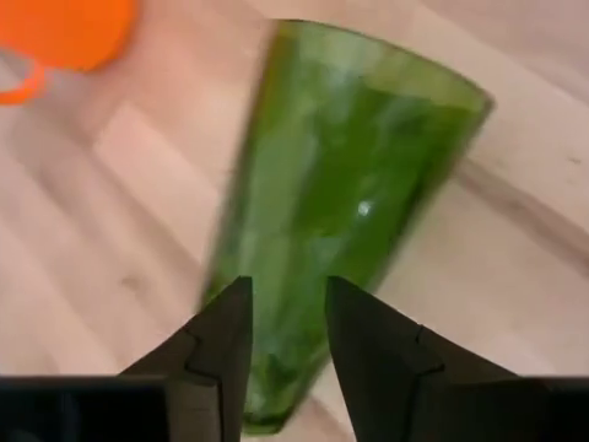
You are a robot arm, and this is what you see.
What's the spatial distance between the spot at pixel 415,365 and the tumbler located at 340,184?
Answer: 8.5cm.
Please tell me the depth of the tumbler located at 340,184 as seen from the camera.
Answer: 14.2cm.
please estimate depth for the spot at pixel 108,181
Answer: 25.7cm.
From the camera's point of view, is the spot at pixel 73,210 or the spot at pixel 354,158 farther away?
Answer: The spot at pixel 73,210.
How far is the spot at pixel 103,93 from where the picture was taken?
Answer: 25.7cm.
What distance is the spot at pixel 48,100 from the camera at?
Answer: 27.3cm.
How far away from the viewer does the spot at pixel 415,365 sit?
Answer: 6.4cm.
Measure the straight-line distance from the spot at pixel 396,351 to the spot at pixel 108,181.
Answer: 24.0cm.
